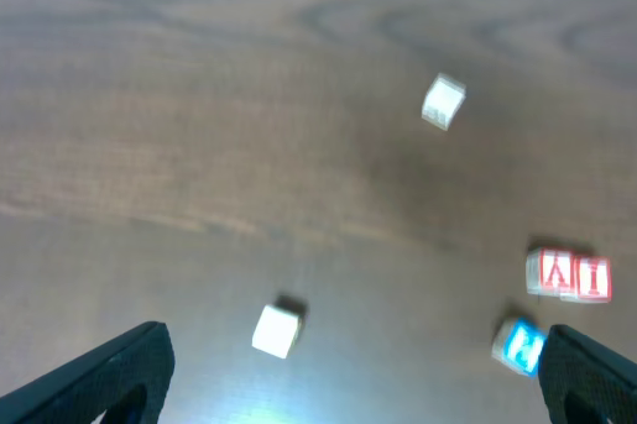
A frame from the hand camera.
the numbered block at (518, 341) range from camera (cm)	33
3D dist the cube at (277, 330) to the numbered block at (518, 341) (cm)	20
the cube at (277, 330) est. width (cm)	3
